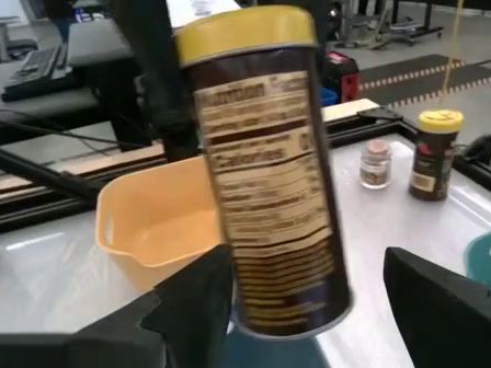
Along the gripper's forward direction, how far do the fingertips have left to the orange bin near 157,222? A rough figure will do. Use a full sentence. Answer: The approach depth from the fingertips to the orange bin is about 31 centimetres.
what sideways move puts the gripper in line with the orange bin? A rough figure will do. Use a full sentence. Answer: The lateral shift required before the jaws line up with the orange bin is 16 centimetres left.
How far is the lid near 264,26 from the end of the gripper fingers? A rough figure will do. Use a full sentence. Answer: The straight-line distance between the gripper tips and the lid near 264,26 is 7 centimetres.
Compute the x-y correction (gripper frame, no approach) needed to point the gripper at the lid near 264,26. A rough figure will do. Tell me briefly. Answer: The gripper should go 1 centimetre left and 7 centimetres up.
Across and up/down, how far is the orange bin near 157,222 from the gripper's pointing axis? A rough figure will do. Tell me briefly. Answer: The gripper should go 16 centimetres left and 13 centimetres down.
